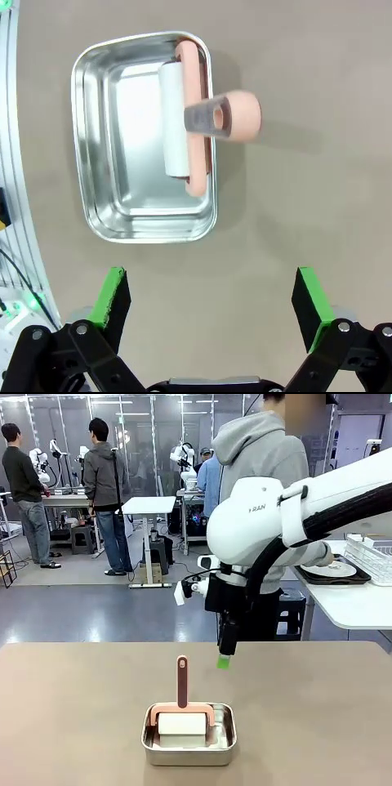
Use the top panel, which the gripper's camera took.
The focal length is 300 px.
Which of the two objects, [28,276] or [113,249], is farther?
[28,276]

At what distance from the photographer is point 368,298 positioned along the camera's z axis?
12.65 inches

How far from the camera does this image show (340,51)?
25.7 cm

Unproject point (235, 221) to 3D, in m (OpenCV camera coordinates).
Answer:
(0.042, 0.028, 0.316)

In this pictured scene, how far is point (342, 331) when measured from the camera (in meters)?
0.088

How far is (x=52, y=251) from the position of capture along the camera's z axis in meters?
0.356

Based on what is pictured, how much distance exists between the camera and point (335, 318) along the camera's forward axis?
0.310ft

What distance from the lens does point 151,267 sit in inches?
13.45

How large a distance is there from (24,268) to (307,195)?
57.2 centimetres

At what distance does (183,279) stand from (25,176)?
23.7 cm

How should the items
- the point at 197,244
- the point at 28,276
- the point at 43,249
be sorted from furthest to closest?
the point at 28,276 → the point at 43,249 → the point at 197,244

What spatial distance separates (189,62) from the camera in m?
0.228

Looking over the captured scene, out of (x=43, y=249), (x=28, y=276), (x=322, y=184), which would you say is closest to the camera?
(x=322, y=184)

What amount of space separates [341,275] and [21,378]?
1.121 ft

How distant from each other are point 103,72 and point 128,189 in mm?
129

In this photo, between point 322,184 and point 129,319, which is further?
point 129,319

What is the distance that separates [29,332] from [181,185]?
0.772 ft

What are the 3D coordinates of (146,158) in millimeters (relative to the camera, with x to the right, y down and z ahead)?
(-52, -40, 310)

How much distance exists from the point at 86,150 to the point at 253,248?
20.4 cm

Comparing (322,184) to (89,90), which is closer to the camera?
(89,90)

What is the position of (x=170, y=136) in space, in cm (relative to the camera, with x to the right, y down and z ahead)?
(-2.3, -5.2, 25.5)

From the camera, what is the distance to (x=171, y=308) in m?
0.354

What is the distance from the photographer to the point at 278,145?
29.1cm
